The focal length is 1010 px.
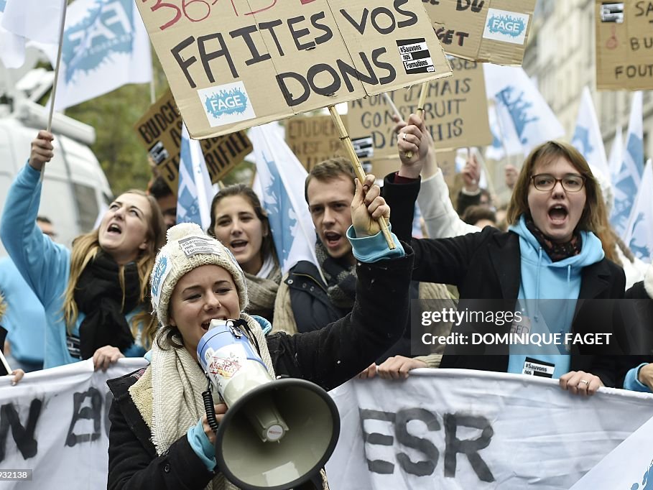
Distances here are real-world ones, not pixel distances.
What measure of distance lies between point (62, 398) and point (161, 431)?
1.48 metres

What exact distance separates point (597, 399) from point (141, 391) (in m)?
1.61

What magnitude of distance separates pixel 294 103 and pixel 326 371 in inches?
32.7

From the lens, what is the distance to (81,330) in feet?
14.3

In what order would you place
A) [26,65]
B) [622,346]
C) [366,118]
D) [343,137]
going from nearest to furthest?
[343,137] < [622,346] < [366,118] < [26,65]

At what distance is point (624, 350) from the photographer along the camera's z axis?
139 inches

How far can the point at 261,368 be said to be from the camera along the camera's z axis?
2.38 metres

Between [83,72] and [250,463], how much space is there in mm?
5188

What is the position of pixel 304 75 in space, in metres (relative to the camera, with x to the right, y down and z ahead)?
(-0.07, -0.52, 3.14)

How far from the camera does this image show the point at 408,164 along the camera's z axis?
336 cm

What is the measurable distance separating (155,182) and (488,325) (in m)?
3.48

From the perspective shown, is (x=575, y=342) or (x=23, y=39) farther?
(x=23, y=39)

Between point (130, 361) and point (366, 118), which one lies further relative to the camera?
point (366, 118)

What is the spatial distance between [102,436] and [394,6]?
1995 millimetres

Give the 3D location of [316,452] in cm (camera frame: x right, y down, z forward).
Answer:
(-2, 51, 248)

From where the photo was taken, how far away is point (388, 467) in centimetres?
372

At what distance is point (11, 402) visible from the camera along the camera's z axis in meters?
3.90

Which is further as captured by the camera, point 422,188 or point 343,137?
point 422,188

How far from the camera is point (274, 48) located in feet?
10.4

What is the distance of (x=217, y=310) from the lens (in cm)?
270

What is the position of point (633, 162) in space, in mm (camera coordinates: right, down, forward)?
(2199, -588, 7231)

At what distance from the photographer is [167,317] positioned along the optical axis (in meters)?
2.77

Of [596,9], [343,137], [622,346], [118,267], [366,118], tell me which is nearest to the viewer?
[343,137]
